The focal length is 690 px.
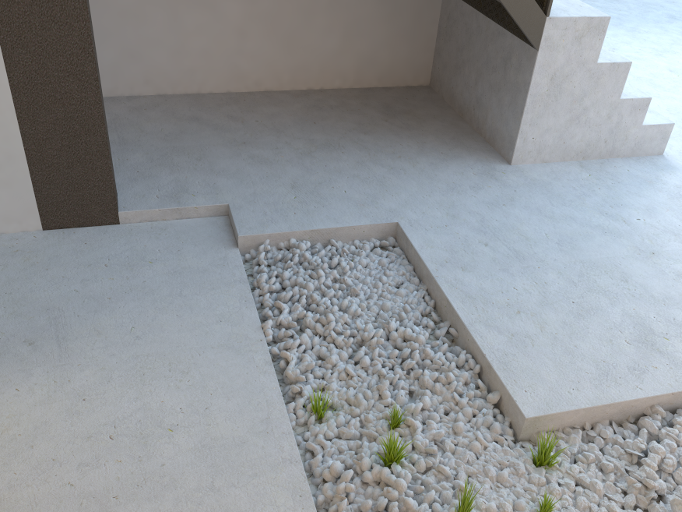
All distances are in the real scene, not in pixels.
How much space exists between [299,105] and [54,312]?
6.89ft

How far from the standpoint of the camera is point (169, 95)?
4.07m

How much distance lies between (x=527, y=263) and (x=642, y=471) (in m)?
1.02

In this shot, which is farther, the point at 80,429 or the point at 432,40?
the point at 432,40

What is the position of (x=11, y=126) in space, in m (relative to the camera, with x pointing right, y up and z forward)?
(-1.25, 0.49, 2.65)

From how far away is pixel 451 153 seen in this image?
12.1 feet

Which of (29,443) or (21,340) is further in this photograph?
(21,340)

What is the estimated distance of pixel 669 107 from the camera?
448 centimetres

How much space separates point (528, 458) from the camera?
80.7 inches

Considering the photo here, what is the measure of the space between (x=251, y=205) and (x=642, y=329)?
5.51 feet

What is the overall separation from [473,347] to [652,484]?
0.72 metres

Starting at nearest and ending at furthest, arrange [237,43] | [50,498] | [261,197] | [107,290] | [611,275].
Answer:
[50,498], [107,290], [611,275], [261,197], [237,43]

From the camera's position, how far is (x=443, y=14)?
4.23 metres

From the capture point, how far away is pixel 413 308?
2.67m

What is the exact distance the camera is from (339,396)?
2242 mm

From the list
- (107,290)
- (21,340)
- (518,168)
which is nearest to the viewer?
(21,340)

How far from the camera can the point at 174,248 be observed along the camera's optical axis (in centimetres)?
286

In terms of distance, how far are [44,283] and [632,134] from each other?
2.99 meters

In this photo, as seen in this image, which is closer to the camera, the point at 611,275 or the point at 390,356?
the point at 390,356

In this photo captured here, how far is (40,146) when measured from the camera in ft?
8.91

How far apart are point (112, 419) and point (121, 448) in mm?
123

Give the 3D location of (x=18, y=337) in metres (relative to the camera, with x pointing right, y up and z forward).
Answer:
(-1.11, -0.28, 2.34)

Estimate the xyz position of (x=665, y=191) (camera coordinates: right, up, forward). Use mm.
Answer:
(1622, 320, 3482)
